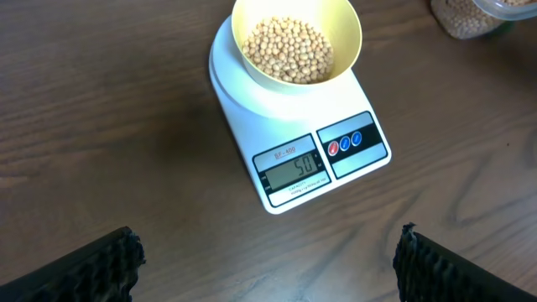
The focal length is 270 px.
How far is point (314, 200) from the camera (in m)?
0.29
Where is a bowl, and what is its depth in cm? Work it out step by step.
Pixel: (331, 15)
Edges: (238, 46), (360, 46)
Size in pixels = 360 - 238 = 122 px
True size ≈ 11.2 cm
Distance = focal length × true size / size in pixels = 270 × 11.2 / 122 = 24.8 cm
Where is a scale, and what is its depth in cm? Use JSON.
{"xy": [310, 137], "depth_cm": 28.1}
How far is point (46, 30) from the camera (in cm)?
29.7
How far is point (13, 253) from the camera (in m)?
0.24
